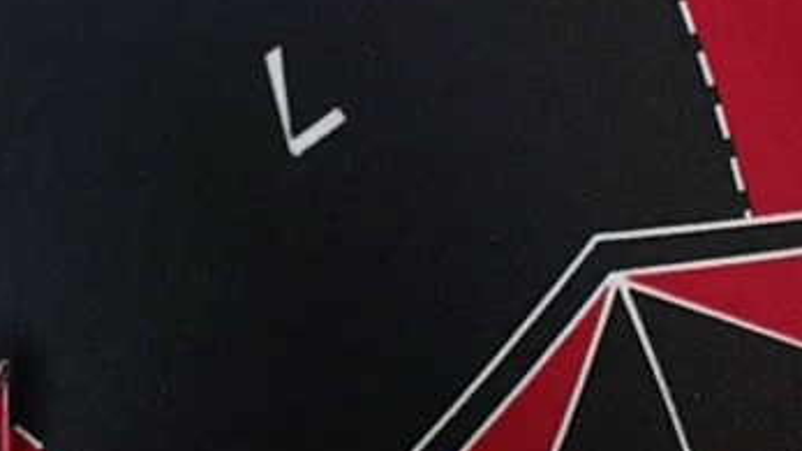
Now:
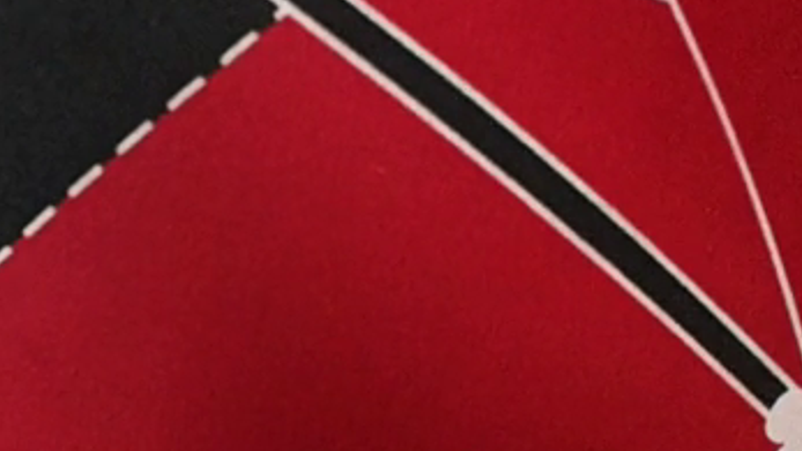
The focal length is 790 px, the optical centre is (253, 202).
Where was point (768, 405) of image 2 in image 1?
out of view
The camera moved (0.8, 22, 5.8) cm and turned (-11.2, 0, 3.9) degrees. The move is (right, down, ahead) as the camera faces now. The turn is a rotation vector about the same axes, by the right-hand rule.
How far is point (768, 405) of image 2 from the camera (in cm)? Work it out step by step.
Match in image 1: out of view, so can't triangulate
Estimated depth ≈ 8.6 cm
